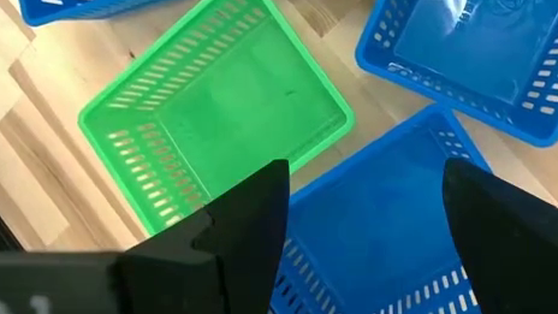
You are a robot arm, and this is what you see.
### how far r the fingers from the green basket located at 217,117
213 millimeters

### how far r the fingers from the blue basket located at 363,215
177 millimeters

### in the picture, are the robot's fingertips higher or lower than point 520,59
lower

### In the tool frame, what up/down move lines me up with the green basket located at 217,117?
down by 56 millimeters

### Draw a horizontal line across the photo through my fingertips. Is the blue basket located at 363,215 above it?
no

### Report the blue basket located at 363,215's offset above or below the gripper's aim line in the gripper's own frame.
down by 113 millimeters

